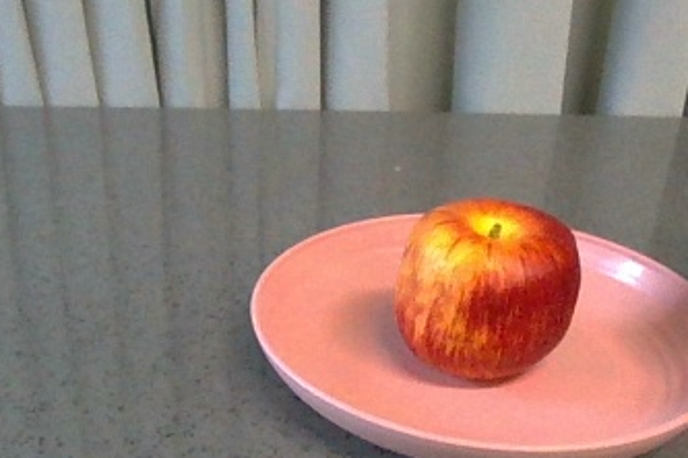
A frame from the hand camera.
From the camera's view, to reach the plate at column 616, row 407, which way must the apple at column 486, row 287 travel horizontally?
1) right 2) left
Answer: 1)
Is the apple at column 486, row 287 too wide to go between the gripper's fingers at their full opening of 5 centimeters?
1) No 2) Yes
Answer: 2)
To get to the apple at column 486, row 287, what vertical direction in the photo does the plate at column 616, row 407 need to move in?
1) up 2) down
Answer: 1)
